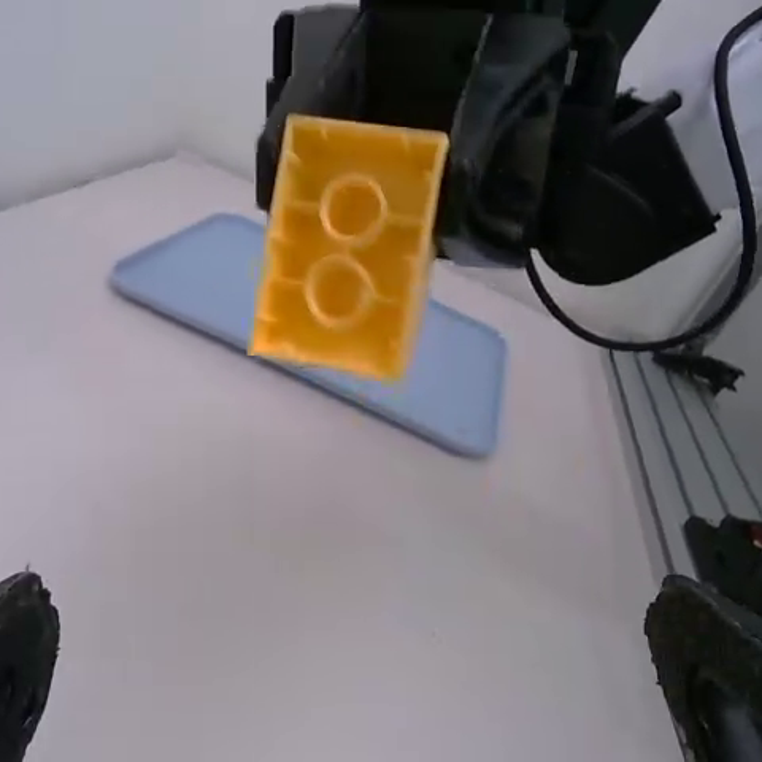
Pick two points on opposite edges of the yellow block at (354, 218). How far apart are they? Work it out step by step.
Actual size ~ 4.5 cm
Opposite edges: (332, 367), (368, 125)
Size in pixels = sqrt((368 - 332)**2 + (367 - 125)**2) = 245 px
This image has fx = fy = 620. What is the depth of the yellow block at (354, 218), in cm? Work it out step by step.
Depth = focal length * actual size / size in pixels = 620 * 4.5 / 245 = 11.4 cm
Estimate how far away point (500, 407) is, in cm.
61.5
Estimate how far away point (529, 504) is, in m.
0.51
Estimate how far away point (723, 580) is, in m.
0.44
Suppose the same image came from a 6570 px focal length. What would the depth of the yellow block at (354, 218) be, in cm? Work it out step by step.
Depth = focal length * actual size / size in pixels = 6570 * 4.5 / 245 = 120.7 cm
